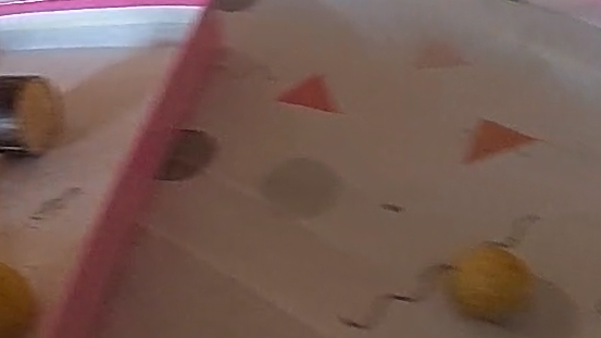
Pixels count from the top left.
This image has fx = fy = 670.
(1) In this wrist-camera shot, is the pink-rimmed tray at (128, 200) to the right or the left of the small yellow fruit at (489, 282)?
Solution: Left
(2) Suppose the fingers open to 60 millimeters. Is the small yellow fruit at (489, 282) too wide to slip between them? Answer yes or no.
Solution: No
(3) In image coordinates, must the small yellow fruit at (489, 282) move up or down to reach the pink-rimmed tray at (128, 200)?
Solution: Up
